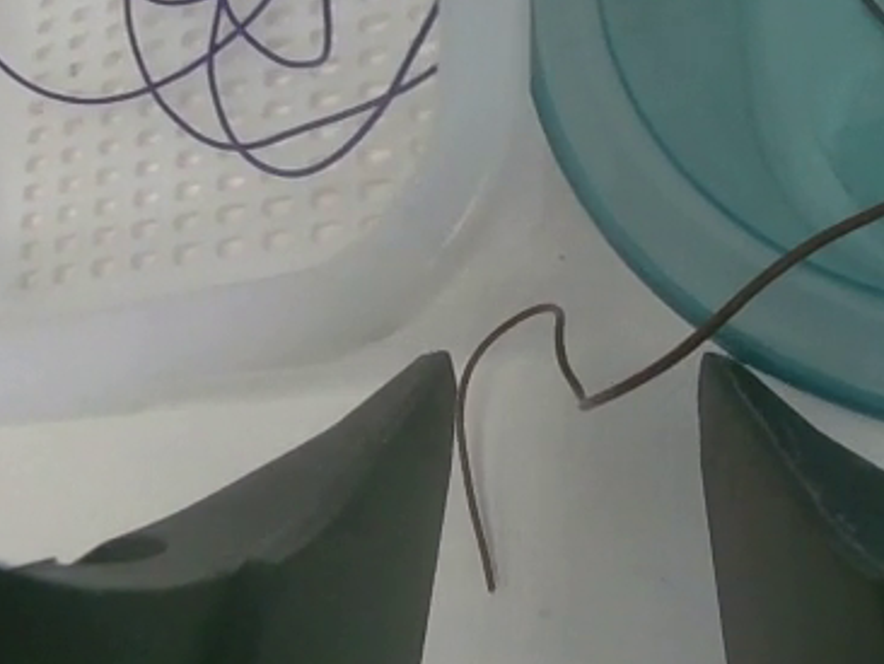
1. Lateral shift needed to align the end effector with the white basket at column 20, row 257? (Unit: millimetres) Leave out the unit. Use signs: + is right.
-172
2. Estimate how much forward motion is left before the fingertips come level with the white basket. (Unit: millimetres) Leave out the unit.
108
